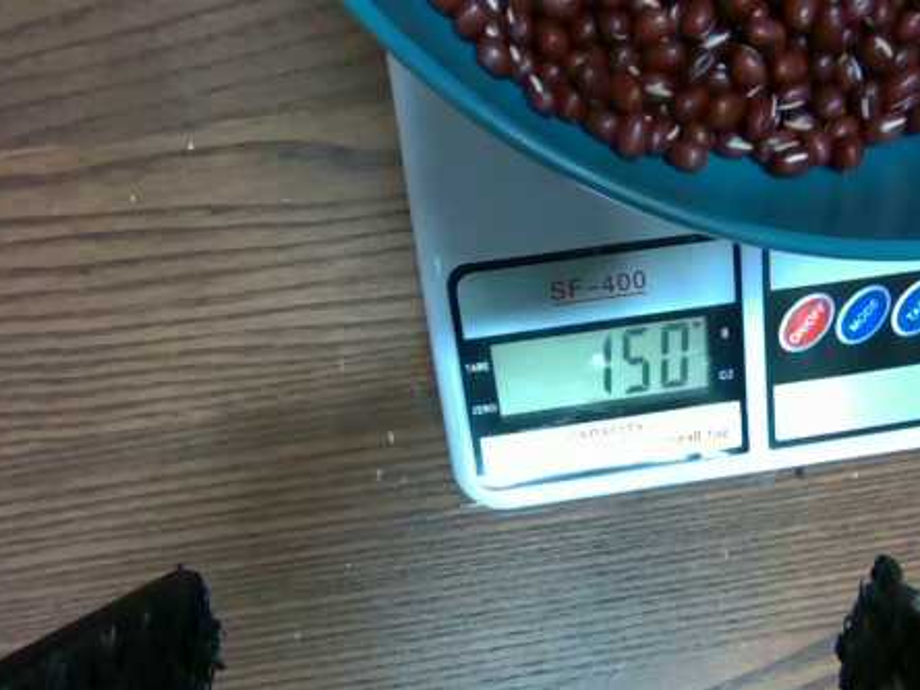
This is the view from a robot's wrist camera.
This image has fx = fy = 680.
<question>How far should the hand move laterally to line up with the scale at pixel (664,355), in cm?</question>
<answer>right: 3.0 cm</answer>
<question>pointing line of jaws within 3 cm of the display at pixel (599,365)
(Y/N)</question>
<answer>Y</answer>
<question>how much further does the gripper need to advance to be level with the scale at pixel (664,355)
Use cm.</question>
<answer>7.8 cm</answer>
